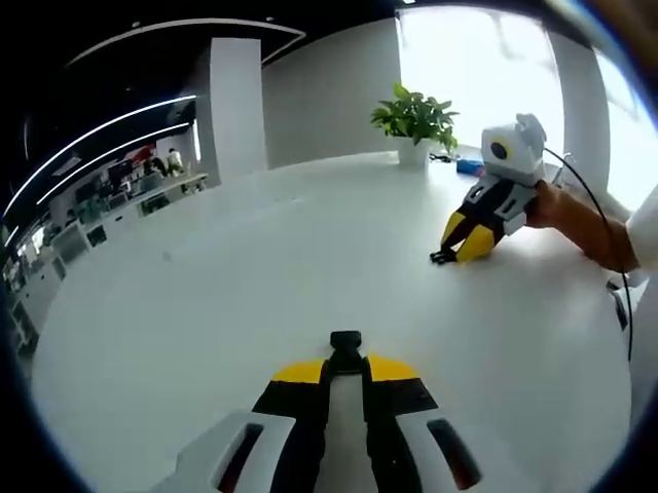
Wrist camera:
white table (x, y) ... (207, 308)
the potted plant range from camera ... 64.9cm
